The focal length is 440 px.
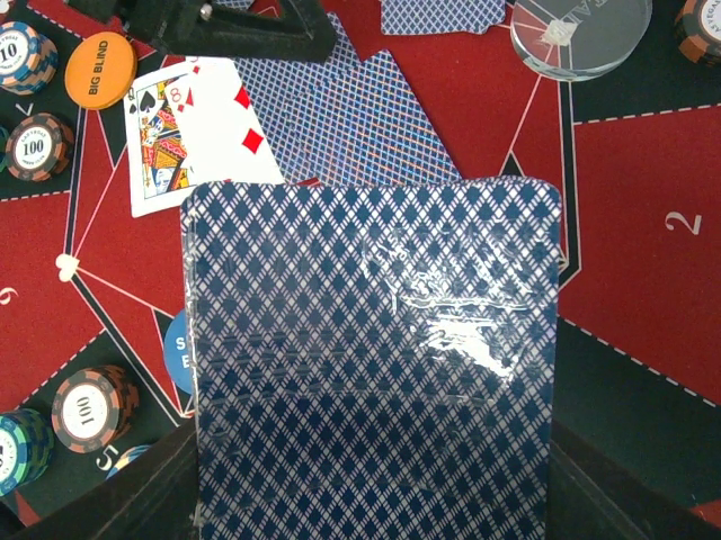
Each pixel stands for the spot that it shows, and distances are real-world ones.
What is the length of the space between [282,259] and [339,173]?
159 millimetres

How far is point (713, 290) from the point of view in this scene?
18.4cm

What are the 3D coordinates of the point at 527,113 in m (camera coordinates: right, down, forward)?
(0.082, -0.076, 0.210)

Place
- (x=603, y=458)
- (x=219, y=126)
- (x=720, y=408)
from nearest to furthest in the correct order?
(x=603, y=458) → (x=720, y=408) → (x=219, y=126)

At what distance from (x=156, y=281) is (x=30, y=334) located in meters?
0.085

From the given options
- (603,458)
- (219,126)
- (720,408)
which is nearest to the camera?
(603,458)

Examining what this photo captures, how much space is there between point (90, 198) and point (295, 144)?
129 millimetres

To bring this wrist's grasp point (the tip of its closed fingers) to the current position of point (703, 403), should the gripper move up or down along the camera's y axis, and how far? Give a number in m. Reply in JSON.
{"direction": "down", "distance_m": 0.021}

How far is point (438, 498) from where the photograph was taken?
0.248 feet

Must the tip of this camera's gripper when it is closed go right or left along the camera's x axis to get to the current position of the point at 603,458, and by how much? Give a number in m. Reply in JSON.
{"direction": "right", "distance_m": 0.035}

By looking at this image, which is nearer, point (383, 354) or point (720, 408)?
point (383, 354)

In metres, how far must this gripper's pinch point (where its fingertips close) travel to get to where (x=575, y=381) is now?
0.133

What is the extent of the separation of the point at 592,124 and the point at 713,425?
139mm

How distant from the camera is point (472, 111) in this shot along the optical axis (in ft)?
0.706

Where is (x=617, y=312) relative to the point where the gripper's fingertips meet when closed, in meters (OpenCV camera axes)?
(0.111, -0.016, 0.095)

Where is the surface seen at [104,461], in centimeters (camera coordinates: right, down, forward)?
(-13.3, 10.1, 23.1)

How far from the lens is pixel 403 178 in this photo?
8.51 inches

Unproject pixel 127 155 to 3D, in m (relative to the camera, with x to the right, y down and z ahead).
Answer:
(-0.132, -0.067, 0.253)

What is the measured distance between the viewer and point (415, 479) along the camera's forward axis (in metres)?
0.075

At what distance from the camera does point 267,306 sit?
0.236ft

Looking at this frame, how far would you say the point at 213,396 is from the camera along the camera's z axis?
73 mm

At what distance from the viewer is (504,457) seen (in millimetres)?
74

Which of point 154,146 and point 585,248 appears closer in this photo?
point 585,248

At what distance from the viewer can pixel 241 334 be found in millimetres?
72

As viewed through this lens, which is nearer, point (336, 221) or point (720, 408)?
point (336, 221)

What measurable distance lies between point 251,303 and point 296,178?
6.35 inches

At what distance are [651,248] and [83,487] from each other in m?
0.303
